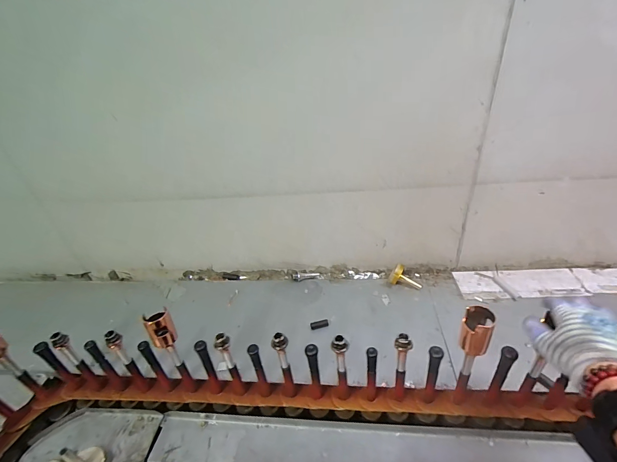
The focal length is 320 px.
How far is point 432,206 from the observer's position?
2.643 feet

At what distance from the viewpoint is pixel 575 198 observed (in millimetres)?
748

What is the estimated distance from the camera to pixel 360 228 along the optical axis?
84.8 cm

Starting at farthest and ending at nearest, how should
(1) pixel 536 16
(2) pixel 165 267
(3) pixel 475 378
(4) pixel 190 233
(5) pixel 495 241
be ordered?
1. (2) pixel 165 267
2. (4) pixel 190 233
3. (5) pixel 495 241
4. (3) pixel 475 378
5. (1) pixel 536 16

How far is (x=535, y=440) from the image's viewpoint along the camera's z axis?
55.8 cm

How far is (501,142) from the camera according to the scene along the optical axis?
694 mm

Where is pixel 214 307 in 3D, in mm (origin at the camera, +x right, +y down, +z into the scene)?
(-264, 216, 891)

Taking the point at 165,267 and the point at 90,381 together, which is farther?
the point at 165,267

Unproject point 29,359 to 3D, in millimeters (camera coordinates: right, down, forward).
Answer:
(-608, 280, 691)

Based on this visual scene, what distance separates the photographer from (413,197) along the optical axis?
0.80m

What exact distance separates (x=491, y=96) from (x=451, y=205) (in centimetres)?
25.8

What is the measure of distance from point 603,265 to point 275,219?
91.1 cm

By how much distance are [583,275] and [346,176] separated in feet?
2.29

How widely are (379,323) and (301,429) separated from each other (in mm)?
305

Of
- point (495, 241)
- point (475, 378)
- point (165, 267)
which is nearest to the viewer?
point (475, 378)

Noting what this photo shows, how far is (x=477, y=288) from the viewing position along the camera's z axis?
841 millimetres

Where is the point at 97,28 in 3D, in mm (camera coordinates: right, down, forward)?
(-267, -257, 401)

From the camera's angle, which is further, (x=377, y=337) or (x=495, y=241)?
(x=495, y=241)

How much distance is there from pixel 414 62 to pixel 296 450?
30.23 inches

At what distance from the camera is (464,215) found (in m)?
0.80

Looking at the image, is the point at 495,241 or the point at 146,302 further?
the point at 146,302

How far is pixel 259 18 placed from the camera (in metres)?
0.59

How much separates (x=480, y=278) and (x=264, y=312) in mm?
597
